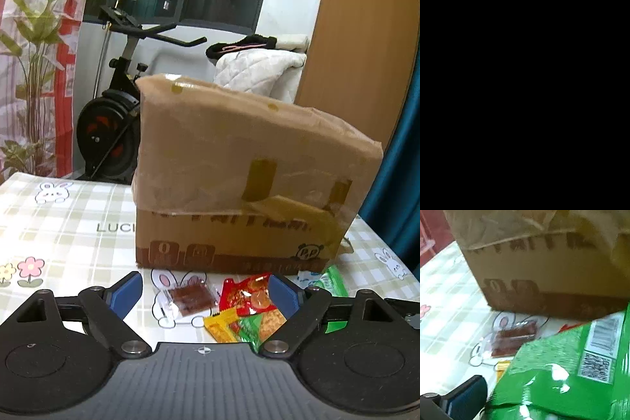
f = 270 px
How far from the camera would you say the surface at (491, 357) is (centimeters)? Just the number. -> 30
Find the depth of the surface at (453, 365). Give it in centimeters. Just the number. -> 31
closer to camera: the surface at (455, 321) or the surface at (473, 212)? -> surface at (473, 212)
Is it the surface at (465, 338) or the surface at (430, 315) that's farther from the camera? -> surface at (430, 315)
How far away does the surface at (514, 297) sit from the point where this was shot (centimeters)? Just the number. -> 33
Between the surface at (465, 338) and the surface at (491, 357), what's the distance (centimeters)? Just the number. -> 7
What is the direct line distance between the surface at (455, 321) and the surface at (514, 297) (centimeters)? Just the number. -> 11
